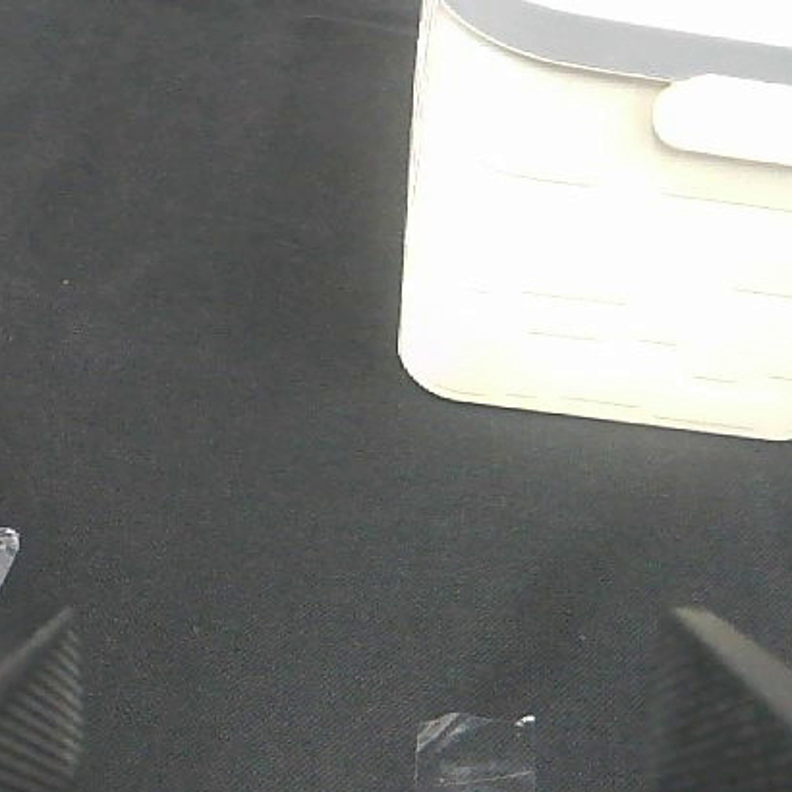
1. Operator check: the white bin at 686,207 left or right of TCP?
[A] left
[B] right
B
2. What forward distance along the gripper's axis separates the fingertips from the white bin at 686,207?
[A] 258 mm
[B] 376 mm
A
